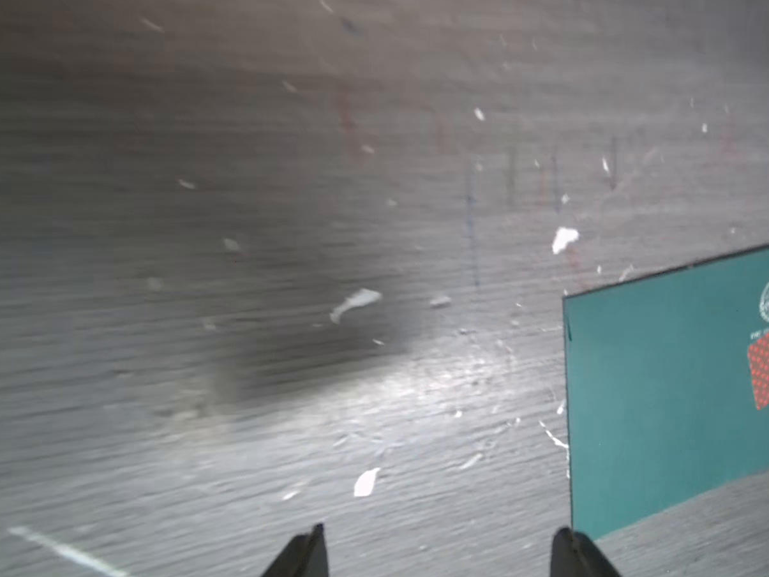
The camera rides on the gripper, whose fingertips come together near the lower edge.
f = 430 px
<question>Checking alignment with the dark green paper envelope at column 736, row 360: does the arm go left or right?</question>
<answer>right</answer>
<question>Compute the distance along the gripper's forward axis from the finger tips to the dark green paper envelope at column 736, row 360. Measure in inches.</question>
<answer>4.0</answer>
